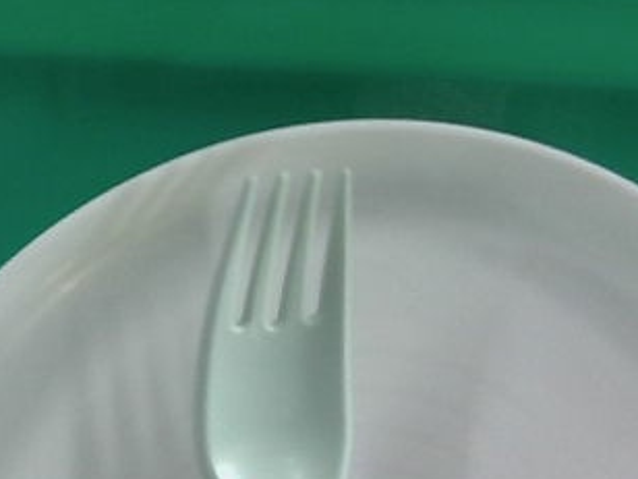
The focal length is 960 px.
How much farther into the scene does the spot at 632,341 lie than the spot at 259,357?
Approximately 26 mm
What's the distance from my viewpoint to the spot at 417,440?
Approximately 183 mm
What's the range from the camera to the spot at 462,397?
Approximately 183 mm
